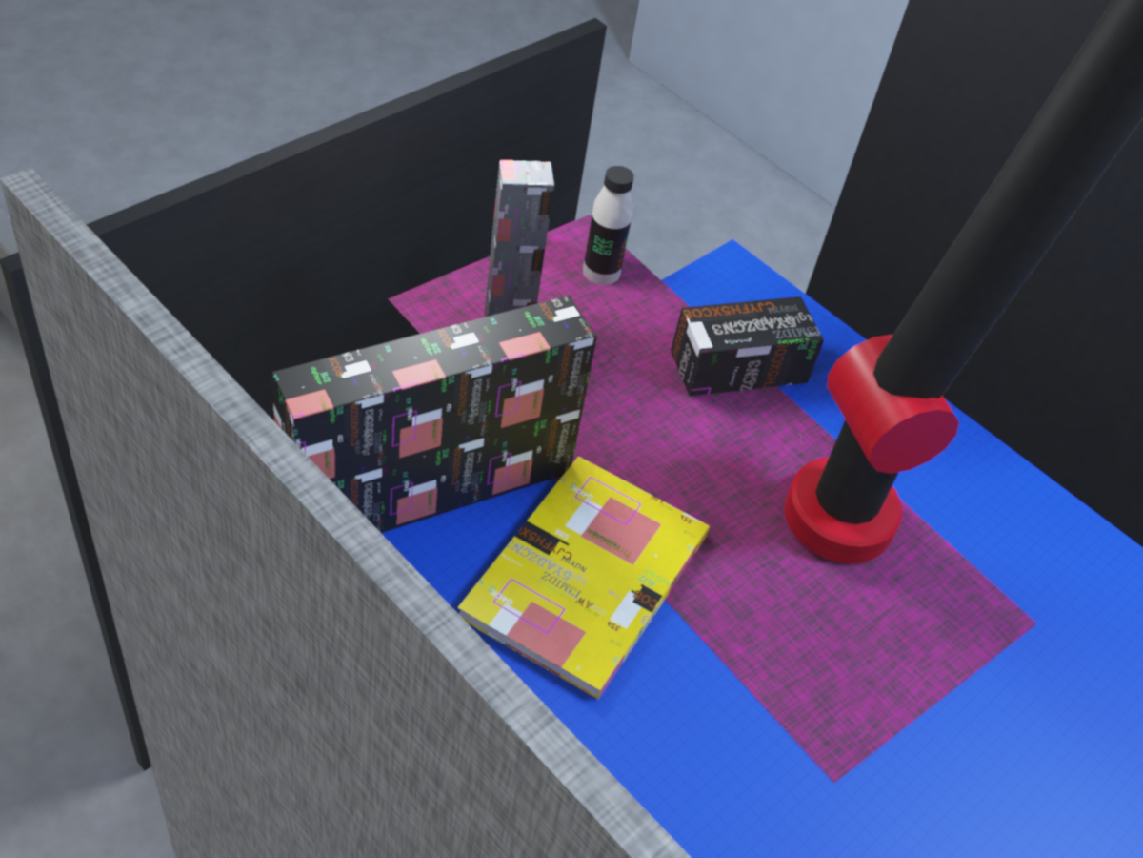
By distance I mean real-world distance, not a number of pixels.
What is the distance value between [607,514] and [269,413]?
524 millimetres

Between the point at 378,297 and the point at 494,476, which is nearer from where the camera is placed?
the point at 494,476

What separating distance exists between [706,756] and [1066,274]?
762 mm

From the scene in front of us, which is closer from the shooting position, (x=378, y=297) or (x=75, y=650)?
(x=378, y=297)

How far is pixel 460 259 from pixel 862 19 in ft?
4.620

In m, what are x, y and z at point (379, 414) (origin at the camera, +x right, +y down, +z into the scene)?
(-0.156, -0.012, 1.059)

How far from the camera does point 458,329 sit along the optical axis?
3.613 ft

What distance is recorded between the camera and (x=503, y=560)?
45.85 inches

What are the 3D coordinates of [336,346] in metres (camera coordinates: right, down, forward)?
(-0.281, -0.099, 1.557)

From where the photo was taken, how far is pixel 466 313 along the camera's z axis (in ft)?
4.548

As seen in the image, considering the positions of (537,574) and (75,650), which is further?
(75,650)

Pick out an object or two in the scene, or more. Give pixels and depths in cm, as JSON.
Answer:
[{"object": "book", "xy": [584, 576], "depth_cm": 116.4}]

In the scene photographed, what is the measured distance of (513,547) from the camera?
1175 mm

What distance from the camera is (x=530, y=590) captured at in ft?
3.763

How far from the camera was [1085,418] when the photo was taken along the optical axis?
156.6cm

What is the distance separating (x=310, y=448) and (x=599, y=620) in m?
0.292

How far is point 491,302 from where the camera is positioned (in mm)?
1327

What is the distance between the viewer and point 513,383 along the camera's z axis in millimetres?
1113
